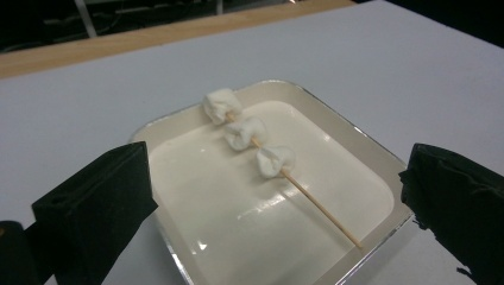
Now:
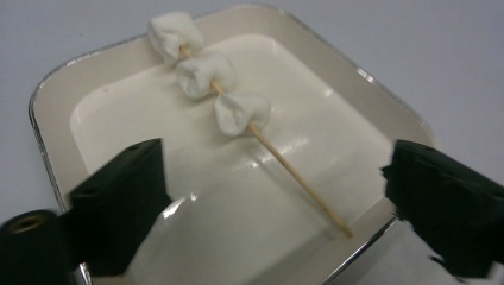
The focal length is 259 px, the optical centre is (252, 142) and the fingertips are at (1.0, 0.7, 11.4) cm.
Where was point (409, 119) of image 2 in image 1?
[396, 163]
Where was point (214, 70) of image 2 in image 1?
[254, 130]
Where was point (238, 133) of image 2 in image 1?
[274, 175]
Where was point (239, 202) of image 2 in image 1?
[275, 225]
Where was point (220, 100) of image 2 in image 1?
[261, 151]
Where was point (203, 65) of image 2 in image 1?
[247, 127]
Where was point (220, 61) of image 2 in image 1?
[257, 123]
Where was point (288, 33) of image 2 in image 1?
[301, 101]
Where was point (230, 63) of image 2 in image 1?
[263, 124]
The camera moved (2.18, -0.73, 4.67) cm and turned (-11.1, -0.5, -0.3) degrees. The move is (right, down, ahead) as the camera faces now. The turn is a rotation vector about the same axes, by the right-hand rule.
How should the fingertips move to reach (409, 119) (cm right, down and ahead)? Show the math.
Same point in image 1: (396, 163)
Lens distortion: small, but the point shifts too little to triangulate reliably
Depth ≈ 12.5 cm
Right of the camera = (x - centre x) × depth / focal length = (409 - 252) × 12.5 / 259 = 7.6 cm
Down from the camera = (y - centre y) × depth / focal length = (119 - 142) × 12.5 / 259 = -1.1 cm
From the fingertips = (right, down, depth) - fingertips = (7.6, -1.1, 12.5) - (1.0, 0.7, 11.4) = (6.6, -1.8, 1.1) cm
Would the fingertips close on that exact spot? no
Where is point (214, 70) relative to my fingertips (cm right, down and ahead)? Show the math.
Same point in image 1: (254, 130)
Lens distortion: small
Without the rotation = (254, 130) rotated by (11.1, 0.5, 0.3) degrees = (257, 79)
Disparity in x = 257 - 214 = 43 px
Pixels from centre = 257 - 252 = 5 px
Depth = (focal length × move right - pixels from centre × move ahead) / disparity = (259 × 2.18 - 5 × 4.67) / 43 = (564.62 - 23.35) / 43 = 541.27 / 43 = 12.6 cm
Right of the camera = (x - centre x) × depth / focal length = (214 - 252) × 12.6 / 259 = -1.8 cm
Down from the camera = (y - centre y) × depth / focal length = (70 - 142) × 12.6 / 259 = -3.5 cm
From the fingertips = (right, down, depth) - fingertips = (-1.8, -3.5, 12.6) - (1.0, 0.7, 11.4) = (-2.8, -4.2, 1.2) cm
Would the fingertips close on that exact spot? no
